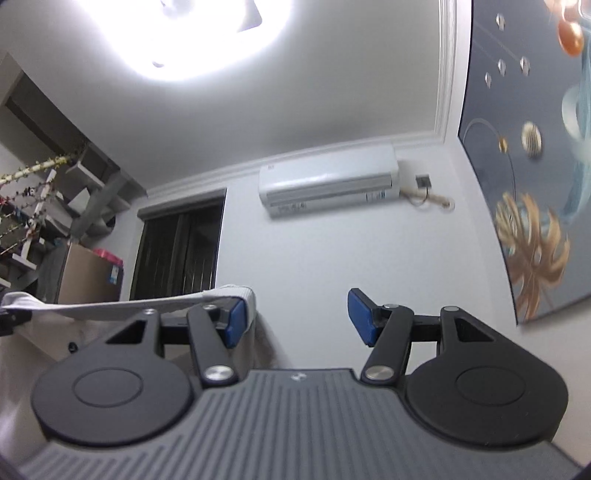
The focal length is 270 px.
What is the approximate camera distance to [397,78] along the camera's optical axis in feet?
4.009

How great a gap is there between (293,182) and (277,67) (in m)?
0.630

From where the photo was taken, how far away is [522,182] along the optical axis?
0.682 metres

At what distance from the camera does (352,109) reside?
143.7 cm

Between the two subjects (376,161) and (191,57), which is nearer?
(191,57)

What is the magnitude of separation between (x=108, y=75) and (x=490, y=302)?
2.268 meters

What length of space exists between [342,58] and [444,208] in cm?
95.7

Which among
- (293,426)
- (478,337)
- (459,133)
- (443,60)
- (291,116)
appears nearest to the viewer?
(293,426)

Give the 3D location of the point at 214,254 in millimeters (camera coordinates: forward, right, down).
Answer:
(1810, -584, 153)

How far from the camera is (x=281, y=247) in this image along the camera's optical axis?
158.8 centimetres

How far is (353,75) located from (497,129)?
0.763 m

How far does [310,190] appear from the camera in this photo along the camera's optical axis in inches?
59.79

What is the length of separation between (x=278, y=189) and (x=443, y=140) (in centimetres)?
109.1

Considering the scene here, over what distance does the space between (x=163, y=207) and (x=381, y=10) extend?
204.4 cm

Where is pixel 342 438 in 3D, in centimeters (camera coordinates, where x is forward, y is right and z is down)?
(3.9, 0.8, 3.7)

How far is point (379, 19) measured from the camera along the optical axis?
0.916 m

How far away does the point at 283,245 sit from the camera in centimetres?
159.0

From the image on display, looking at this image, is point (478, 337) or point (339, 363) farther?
point (339, 363)

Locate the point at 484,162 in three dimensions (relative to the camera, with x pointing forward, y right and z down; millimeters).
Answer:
(976, 796, -299)

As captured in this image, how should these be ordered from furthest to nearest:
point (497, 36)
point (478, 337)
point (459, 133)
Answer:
point (459, 133)
point (497, 36)
point (478, 337)

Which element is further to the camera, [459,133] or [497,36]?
[459,133]

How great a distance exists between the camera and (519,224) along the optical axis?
0.735 metres

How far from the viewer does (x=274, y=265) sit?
1.548 meters
